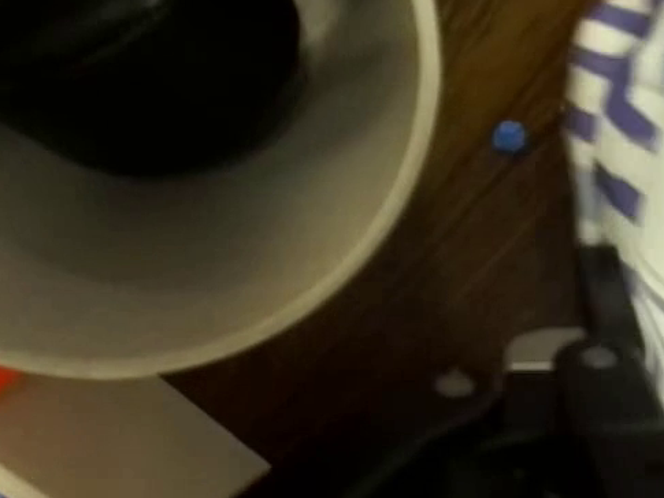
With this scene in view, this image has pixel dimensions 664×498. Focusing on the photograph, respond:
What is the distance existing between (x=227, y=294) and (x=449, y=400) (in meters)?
0.040

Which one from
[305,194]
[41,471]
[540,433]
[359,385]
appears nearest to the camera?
[540,433]

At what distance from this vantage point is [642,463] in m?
0.096

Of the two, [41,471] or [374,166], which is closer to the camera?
[374,166]

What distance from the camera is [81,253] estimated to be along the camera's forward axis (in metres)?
0.159

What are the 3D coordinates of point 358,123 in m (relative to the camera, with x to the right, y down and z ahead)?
(0.004, -0.019, 0.153)

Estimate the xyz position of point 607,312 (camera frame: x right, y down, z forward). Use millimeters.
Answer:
(39, 9, 138)

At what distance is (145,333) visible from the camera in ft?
0.456

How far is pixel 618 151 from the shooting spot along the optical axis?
0.158m

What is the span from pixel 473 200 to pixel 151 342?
0.120 m

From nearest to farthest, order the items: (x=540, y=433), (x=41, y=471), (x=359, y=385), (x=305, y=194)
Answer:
(x=540, y=433)
(x=305, y=194)
(x=41, y=471)
(x=359, y=385)

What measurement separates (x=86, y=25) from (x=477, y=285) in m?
0.129

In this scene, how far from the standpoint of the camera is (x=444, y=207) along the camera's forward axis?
0.789 feet

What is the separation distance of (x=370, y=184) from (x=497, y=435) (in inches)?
1.51

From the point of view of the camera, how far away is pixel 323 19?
20.2 cm

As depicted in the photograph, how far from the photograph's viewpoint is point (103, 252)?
16.1 centimetres

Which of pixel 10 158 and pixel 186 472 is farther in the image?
pixel 186 472

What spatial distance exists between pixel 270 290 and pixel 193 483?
11.0cm

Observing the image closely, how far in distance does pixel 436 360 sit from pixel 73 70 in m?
0.135

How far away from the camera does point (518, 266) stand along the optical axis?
0.249 meters

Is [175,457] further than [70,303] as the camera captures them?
Yes

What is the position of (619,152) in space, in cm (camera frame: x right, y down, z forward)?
(4.7, -1.6, 15.8)

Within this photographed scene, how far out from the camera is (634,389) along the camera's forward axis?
116 mm
